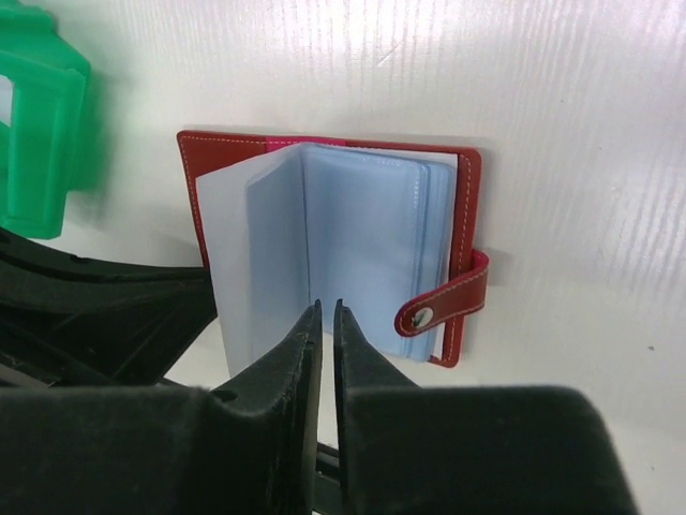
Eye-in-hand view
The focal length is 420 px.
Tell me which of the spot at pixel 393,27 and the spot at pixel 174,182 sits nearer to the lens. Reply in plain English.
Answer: The spot at pixel 393,27 is closer.
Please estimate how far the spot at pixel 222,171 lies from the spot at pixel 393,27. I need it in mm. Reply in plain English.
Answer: Approximately 87 mm.
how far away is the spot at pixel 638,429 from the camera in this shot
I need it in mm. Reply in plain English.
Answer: The depth is 184 mm.
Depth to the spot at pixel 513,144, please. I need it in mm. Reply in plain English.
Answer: Approximately 161 mm.
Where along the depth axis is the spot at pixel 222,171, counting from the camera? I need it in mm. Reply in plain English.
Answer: Around 152 mm.
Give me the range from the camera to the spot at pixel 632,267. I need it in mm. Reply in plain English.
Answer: I'd say 160 mm.
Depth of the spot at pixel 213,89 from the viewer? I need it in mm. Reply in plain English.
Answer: Its depth is about 210 mm.
